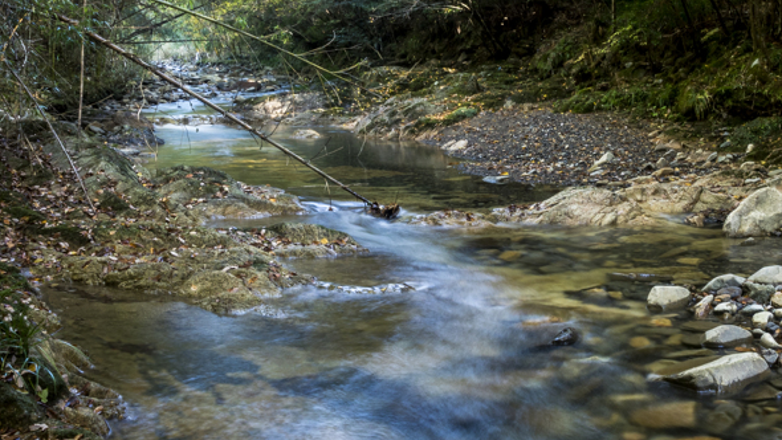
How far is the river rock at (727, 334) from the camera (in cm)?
632.8
